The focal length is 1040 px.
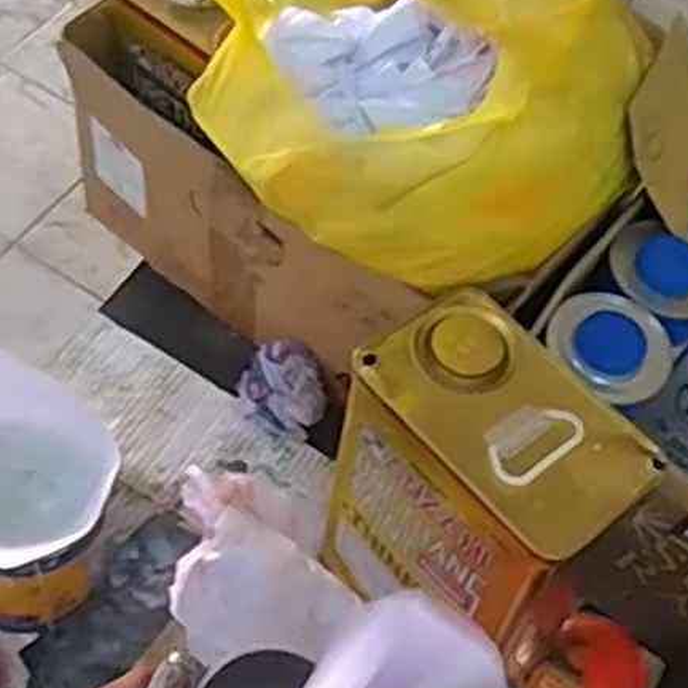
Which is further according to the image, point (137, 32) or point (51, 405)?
point (137, 32)

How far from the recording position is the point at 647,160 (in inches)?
28.40

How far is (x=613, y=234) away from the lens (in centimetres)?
72.8

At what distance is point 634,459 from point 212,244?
366 mm

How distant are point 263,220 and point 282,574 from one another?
245 mm

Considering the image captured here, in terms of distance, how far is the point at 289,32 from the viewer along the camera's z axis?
62.2 cm

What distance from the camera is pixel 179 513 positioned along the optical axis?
79.3 cm

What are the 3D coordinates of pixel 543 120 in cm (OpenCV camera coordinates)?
(11.5, -12.9, 60.0)

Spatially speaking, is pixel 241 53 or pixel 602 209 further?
pixel 602 209

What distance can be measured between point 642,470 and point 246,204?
12.91 inches

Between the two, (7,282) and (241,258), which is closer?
(241,258)

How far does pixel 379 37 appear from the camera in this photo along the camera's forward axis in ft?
2.025

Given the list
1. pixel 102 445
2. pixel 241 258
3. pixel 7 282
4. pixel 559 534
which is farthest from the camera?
pixel 7 282

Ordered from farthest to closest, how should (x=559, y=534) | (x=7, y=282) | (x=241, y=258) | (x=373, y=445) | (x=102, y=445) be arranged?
(x=7, y=282) > (x=241, y=258) > (x=102, y=445) > (x=373, y=445) > (x=559, y=534)

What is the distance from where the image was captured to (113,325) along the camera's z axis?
33.71 inches

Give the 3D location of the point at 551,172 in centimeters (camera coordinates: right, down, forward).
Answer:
(12.4, -10.3, 62.4)

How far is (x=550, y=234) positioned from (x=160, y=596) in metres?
0.371

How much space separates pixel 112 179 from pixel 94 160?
0.087 ft

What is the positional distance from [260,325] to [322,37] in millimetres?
288

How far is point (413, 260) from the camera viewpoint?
650 mm

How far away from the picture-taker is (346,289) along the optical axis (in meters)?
0.715

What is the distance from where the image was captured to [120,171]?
825mm

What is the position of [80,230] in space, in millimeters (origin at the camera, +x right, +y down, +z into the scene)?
(-445, -192, 1752)
